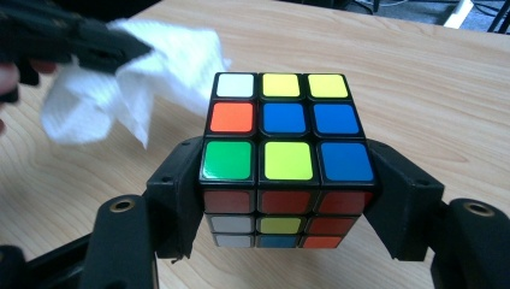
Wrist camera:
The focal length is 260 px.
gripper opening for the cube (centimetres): 5
